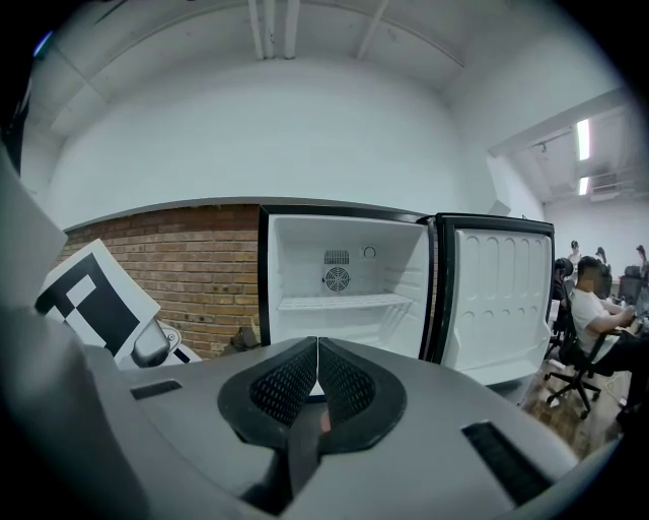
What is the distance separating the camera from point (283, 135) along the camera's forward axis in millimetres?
703

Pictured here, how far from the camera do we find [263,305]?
293mm

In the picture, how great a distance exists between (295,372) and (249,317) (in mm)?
853

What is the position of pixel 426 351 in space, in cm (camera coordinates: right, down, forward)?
(28.4, 25.3, 33.7)

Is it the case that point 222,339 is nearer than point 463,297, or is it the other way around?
point 463,297

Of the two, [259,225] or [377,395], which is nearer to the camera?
[377,395]

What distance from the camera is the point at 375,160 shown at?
811 millimetres

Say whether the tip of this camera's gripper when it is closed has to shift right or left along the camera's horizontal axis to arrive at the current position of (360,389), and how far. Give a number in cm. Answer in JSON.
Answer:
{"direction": "right", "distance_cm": 2.4}

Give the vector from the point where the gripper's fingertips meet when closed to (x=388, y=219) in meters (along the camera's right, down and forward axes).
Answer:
(0.158, -0.145, 0.223)

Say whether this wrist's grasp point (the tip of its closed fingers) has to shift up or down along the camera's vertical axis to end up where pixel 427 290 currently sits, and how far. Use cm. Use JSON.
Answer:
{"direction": "down", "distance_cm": 2.7}

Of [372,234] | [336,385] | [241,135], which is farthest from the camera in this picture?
[241,135]

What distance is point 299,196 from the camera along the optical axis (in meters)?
0.725

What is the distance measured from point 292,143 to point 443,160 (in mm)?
1206

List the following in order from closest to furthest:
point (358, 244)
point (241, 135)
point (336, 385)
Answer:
point (336, 385)
point (358, 244)
point (241, 135)

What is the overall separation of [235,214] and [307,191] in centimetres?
43.2

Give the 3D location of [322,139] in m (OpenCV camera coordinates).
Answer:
(-0.002, -0.693, 0.747)

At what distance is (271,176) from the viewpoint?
69.5cm

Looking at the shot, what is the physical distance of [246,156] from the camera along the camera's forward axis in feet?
2.191

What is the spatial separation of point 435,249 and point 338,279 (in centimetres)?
31.6

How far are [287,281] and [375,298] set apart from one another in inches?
11.28

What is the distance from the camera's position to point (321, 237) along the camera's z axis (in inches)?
17.82

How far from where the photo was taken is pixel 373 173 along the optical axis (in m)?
0.807

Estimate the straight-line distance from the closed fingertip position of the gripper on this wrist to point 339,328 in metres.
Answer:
0.473

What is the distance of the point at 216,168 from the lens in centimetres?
63.7

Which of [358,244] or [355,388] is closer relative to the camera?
[355,388]

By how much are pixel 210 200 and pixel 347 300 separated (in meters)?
0.808

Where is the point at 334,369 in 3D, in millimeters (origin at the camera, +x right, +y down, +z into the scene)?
(6, 66, 81)
